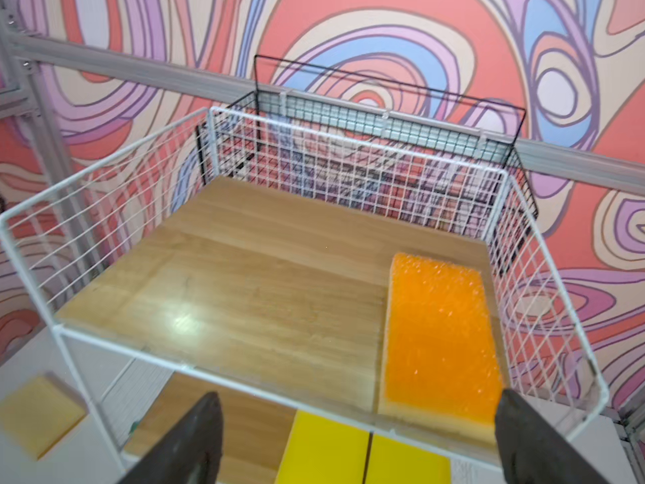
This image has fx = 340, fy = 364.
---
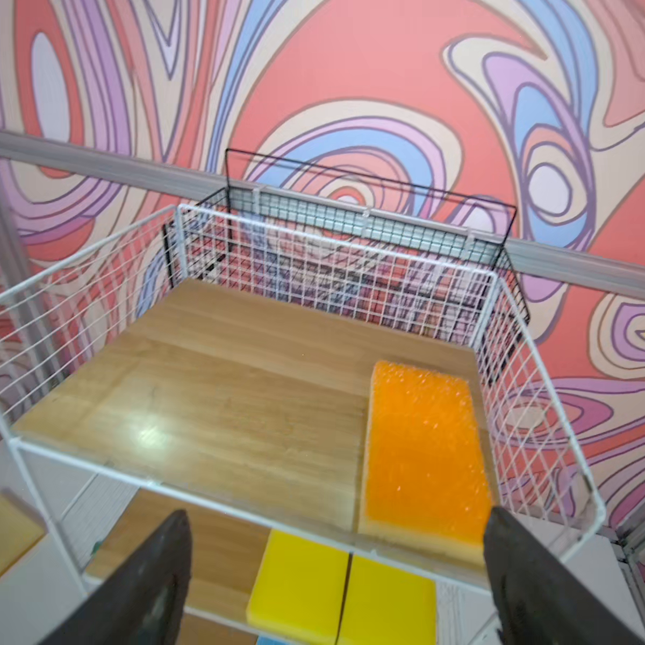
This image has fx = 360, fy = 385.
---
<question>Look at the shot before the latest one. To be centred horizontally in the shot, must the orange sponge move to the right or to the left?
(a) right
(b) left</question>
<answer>b</answer>
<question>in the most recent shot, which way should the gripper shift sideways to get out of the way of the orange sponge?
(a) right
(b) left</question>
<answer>b</answer>
